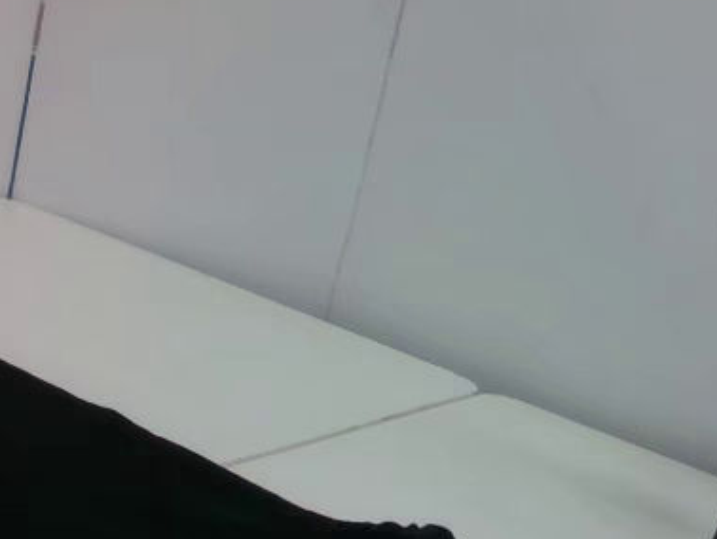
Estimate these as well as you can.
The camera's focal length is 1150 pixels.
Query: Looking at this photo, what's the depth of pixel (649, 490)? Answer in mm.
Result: Pixel (649, 490) appears at a camera distance of 772mm.
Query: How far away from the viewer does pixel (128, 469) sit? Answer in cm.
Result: Measured from the camera, pixel (128, 469) is 58.4cm away.
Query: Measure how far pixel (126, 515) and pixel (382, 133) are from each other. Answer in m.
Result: From pixel (126, 515) to pixel (382, 133) it is 0.501m.
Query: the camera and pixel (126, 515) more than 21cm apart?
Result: Yes.
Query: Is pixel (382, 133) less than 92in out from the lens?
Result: Yes.
